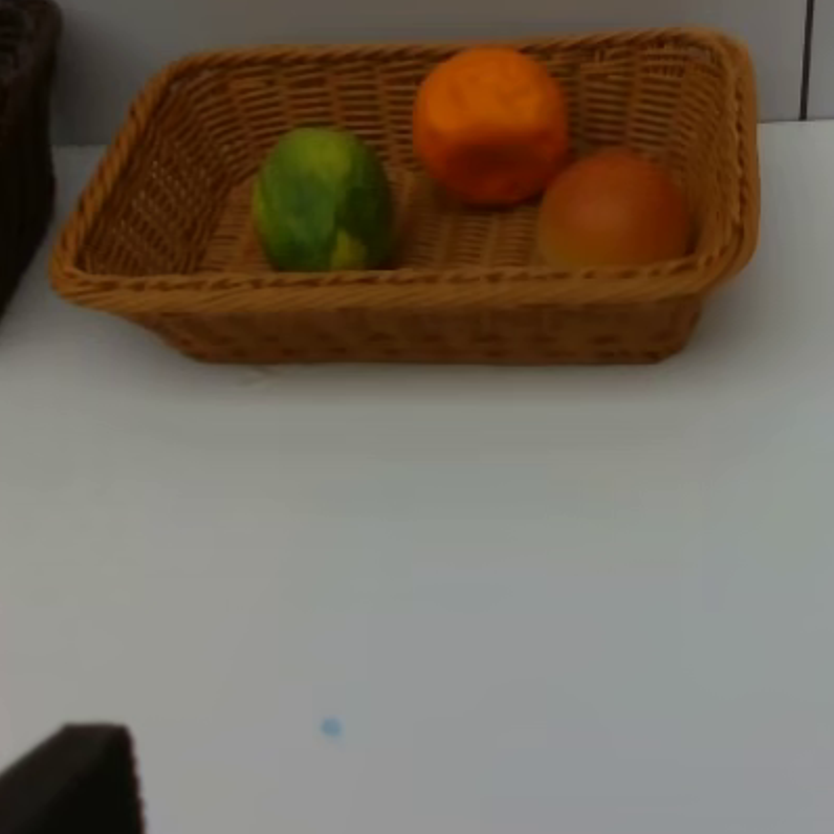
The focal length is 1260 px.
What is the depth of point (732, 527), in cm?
47.9
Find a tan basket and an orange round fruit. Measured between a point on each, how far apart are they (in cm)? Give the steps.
Tan basket: pixel (158, 248), depth ≈ 57.8 cm
Orange round fruit: pixel (489, 120), depth ≈ 56.8 cm
Offset in the image plane ≈ 16.1 cm
Depth offset = 57.8 - 56.8 = 1.0 cm
Distance = sqrt(offset in the image plane^2 + depth offset^2) = sqrt(16.1^2 + 1.0^2) = 16.1 cm
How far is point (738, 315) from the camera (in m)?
0.558
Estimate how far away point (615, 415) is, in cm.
52.3
